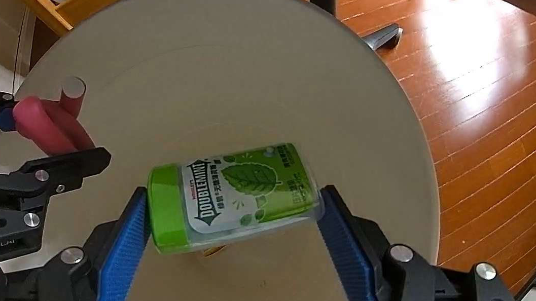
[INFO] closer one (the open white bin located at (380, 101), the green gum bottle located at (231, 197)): the green gum bottle
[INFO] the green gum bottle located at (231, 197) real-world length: 6 centimeters
